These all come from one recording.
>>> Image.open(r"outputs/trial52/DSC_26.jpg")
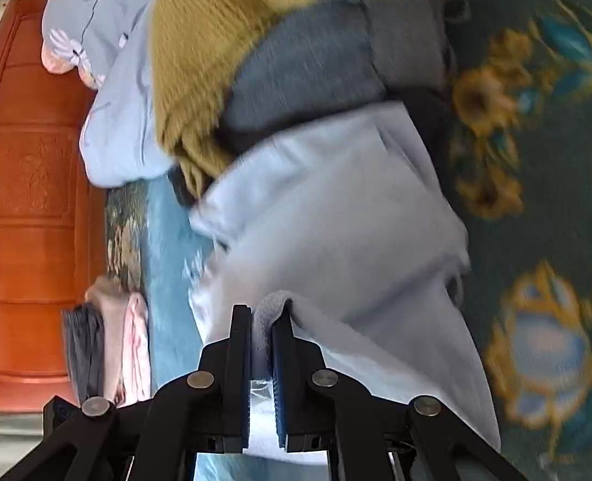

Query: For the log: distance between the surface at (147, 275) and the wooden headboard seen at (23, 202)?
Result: 0.682 m
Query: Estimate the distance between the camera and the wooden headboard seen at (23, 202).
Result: 0.875 m
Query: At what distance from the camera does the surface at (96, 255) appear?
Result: 1.041 m
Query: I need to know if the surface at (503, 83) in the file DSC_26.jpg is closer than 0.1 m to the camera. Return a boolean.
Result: False
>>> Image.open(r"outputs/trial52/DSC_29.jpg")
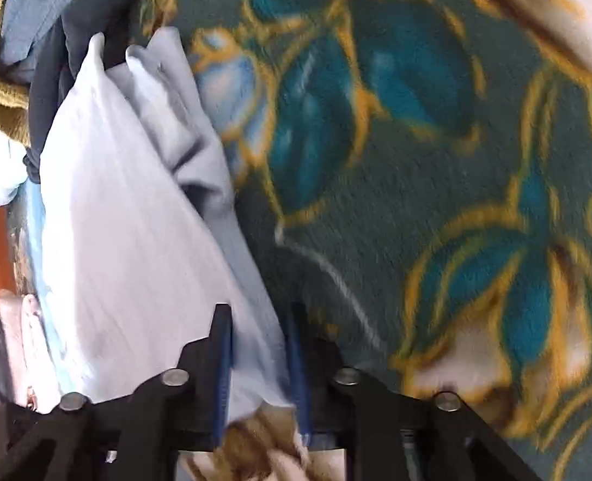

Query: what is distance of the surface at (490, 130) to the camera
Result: 0.083 m
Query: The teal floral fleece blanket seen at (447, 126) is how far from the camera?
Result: 0.091 m
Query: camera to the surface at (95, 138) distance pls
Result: 0.138 m
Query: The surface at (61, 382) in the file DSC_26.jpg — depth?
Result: 0.911 m
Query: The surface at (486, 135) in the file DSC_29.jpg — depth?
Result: 0.084 m
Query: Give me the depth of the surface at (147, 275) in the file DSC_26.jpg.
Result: 0.683 m
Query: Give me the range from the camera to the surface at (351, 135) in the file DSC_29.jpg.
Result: 0.113 m
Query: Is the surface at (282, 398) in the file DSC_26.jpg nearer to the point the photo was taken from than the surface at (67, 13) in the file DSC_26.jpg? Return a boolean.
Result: True
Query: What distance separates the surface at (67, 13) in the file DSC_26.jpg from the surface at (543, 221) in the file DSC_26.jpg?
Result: 1.055 m
